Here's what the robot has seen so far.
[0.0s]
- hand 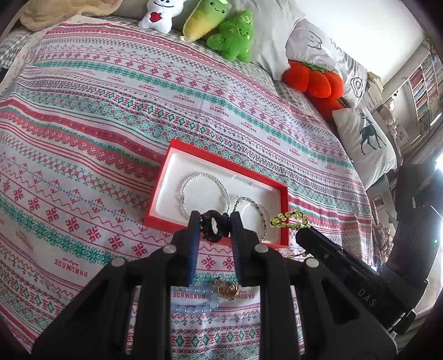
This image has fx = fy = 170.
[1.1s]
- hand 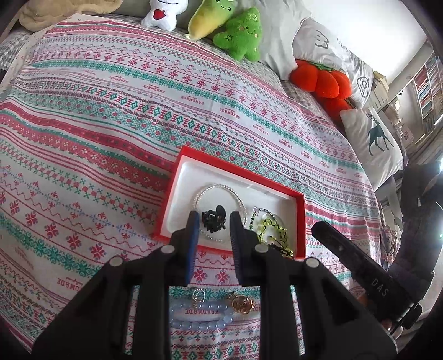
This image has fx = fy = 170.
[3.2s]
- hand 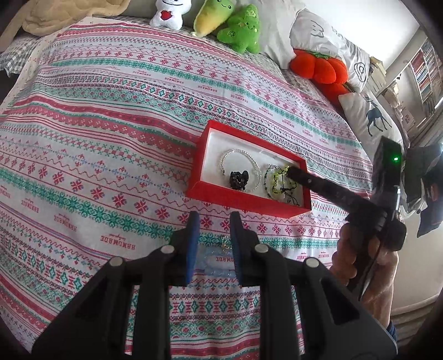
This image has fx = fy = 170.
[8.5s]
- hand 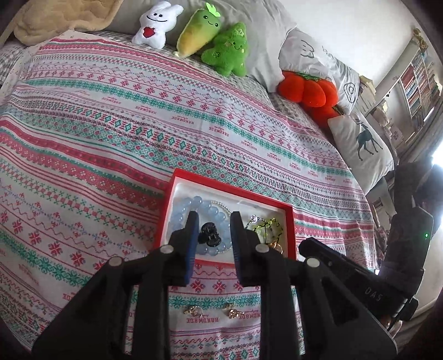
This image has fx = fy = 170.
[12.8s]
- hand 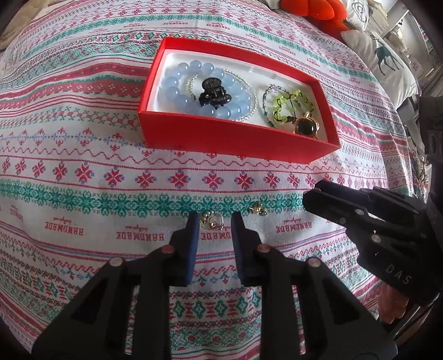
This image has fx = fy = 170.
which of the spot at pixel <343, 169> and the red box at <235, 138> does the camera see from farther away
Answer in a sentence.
Between the red box at <235, 138> and the spot at pixel <343, 169>, the one that lies farther from the camera is the spot at pixel <343, 169>.
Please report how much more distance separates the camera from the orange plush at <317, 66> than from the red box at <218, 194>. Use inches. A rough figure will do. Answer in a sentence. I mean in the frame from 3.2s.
Measured from the camera, the orange plush at <317, 66> sits behind the red box at <218, 194> by 14 inches.
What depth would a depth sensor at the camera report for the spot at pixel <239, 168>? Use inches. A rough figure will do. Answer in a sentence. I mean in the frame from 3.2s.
The photo places the spot at pixel <239, 168> at a depth of 9 inches.
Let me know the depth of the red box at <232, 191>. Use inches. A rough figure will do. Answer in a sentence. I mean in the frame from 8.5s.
The depth at the red box at <232, 191> is 8 inches.
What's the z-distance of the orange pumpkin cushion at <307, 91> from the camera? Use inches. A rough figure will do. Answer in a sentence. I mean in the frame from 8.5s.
The distance from the camera to the orange pumpkin cushion at <307, 91> is 23 inches.
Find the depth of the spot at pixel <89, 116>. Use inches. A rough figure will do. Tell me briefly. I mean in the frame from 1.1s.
The depth of the spot at pixel <89, 116> is 7 inches.
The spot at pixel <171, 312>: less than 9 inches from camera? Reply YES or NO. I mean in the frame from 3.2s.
YES
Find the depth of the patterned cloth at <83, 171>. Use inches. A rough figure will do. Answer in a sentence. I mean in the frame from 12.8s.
Along the camera's viewing axis, the patterned cloth at <83, 171> is 4 inches out.
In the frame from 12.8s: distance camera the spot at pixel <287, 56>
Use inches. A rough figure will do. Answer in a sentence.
The camera is separated from the spot at pixel <287, 56> by 9 inches.
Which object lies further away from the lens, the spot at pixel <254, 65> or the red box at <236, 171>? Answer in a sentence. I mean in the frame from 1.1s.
Between the spot at pixel <254, 65> and the red box at <236, 171>, the greater distance from the camera belongs to the spot at pixel <254, 65>.
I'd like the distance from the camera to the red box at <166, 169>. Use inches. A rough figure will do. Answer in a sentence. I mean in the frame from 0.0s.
In camera coordinates, the red box at <166, 169> has a depth of 7 inches.
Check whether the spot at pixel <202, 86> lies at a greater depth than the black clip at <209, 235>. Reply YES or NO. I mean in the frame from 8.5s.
YES
